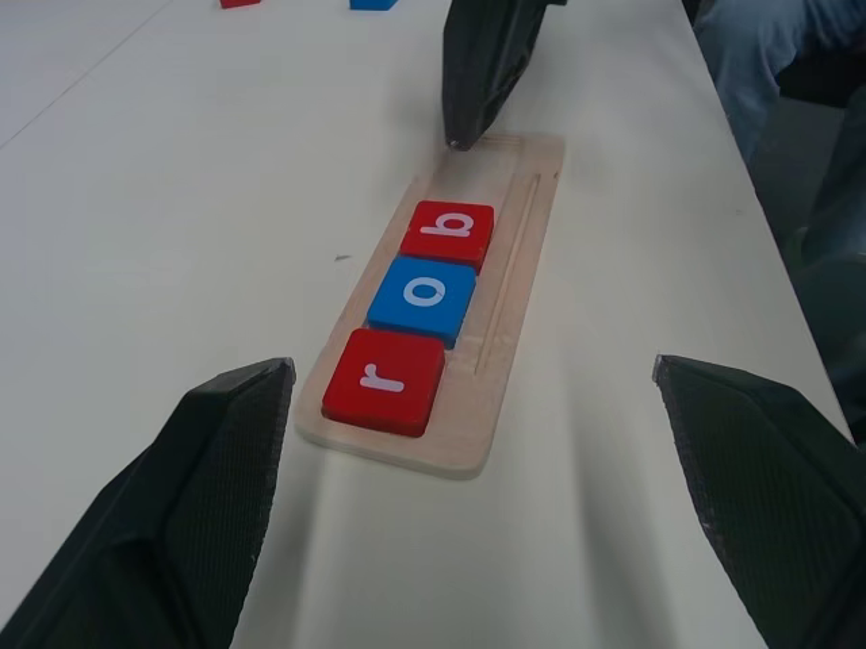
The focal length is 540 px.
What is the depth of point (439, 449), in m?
0.149
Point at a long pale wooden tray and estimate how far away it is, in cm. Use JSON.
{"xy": [509, 172], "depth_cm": 23.1}
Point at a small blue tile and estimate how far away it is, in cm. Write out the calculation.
Pixel: (422, 298)
Opposite edges: (381, 285), (466, 309)
Span in the image = √((466 - 381)² + (309 - 285)²) = 88 px
Actual span ≈ 3.0 cm
Distance = focal length × actual span / span in the image = 540 × 3.0 / 88 = 18.4 cm
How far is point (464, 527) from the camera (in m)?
0.137
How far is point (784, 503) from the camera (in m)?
0.068
